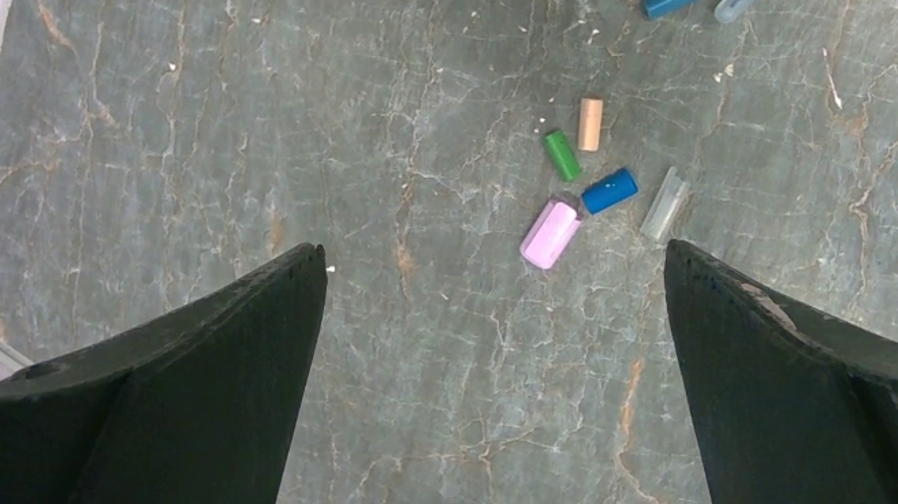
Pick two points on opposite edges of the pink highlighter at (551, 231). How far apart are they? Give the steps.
Actual size: about 4.2 cm
Edge pixels: (533, 262), (569, 204)
Apparent size = sqrt((569 - 533)^2 + (262 - 204)^2) = 68 px
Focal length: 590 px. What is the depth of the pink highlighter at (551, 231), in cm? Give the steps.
Depth = focal length * actual size / apparent size = 590 * 4.2 / 68 = 36.4 cm
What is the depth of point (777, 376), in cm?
8.8
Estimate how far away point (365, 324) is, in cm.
41.8
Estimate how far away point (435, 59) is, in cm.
37.3
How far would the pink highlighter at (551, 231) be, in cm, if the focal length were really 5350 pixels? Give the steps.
Depth = focal length * actual size / apparent size = 5350 * 4.2 / 68 = 330.4 cm
